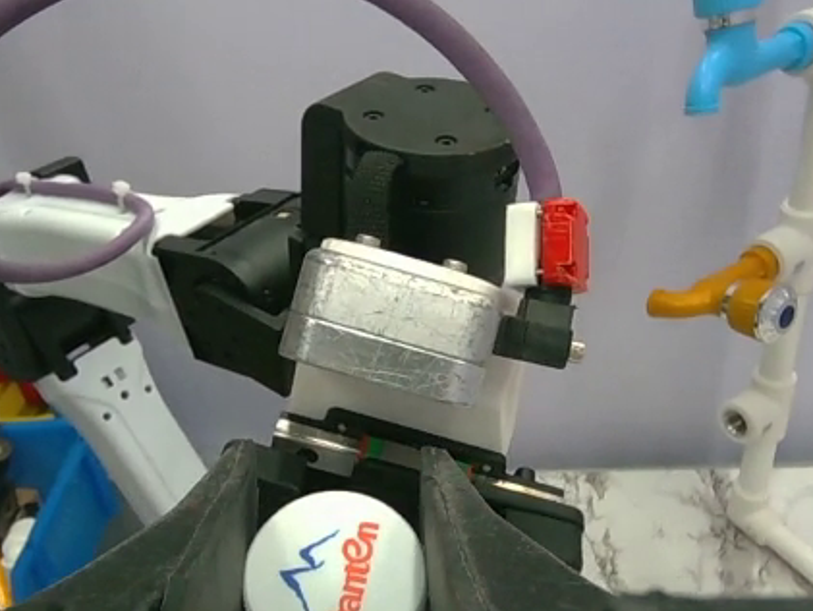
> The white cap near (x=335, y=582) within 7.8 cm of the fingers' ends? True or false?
true
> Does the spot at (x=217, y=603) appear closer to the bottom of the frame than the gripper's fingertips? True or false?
true
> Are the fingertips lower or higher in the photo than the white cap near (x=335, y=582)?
higher
